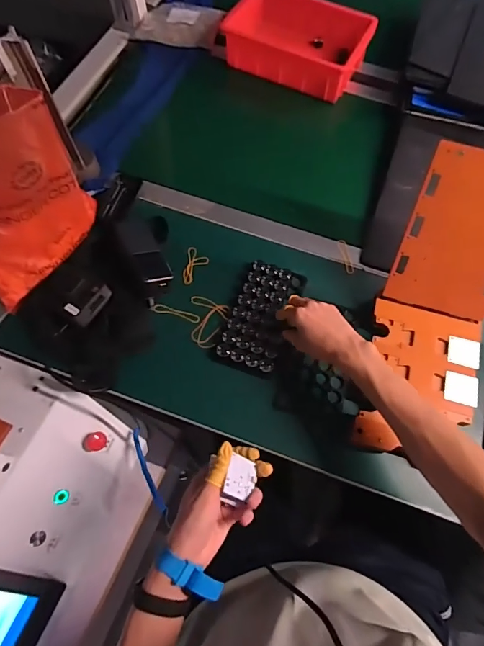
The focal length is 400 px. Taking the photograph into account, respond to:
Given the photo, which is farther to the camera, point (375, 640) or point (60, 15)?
point (60, 15)

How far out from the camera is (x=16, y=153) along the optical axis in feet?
1.728

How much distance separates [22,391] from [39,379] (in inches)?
1.10

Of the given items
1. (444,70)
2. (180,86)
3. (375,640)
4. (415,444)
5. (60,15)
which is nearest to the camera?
(375,640)

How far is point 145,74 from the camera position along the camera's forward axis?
87.4cm

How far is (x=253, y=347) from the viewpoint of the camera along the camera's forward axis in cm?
62.8

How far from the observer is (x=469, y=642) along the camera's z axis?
78.5 centimetres

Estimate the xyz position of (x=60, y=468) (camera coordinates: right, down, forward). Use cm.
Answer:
(-27.1, 21.8, 62.1)

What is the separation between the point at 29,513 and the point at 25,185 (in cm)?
46.0

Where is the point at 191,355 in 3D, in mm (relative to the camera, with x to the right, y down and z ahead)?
(-77, 51, 636)

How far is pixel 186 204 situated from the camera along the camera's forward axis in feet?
2.441

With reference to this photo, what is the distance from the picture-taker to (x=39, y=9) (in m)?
1.484

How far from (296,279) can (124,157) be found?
0.421 meters

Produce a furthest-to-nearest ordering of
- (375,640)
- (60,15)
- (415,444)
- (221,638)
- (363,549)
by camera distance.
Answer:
(60,15)
(363,549)
(415,444)
(221,638)
(375,640)

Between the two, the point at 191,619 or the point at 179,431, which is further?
the point at 179,431

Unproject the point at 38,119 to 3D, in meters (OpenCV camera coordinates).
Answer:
(-0.257, -0.259, 0.524)

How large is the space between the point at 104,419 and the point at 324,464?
35.3 cm

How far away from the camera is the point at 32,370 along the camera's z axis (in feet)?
2.103

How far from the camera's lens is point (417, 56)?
0.796m

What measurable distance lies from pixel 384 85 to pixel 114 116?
595 mm

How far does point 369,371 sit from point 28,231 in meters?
0.569

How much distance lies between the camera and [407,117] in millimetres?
791

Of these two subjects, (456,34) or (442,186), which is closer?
(442,186)
